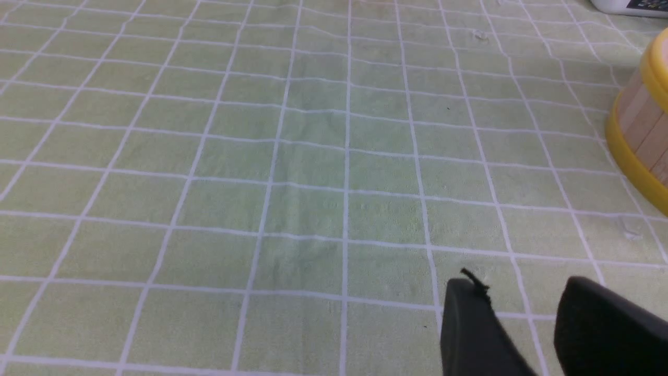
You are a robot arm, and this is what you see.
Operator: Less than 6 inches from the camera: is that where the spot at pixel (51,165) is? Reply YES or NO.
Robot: NO
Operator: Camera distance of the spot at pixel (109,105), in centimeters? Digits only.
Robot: 35.4
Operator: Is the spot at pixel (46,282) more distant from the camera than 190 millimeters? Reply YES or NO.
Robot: YES
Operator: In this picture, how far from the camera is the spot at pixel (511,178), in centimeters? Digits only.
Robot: 34.5
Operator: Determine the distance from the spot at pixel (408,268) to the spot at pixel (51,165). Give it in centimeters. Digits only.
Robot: 23.4
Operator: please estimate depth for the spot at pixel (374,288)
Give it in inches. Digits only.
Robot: 10.3
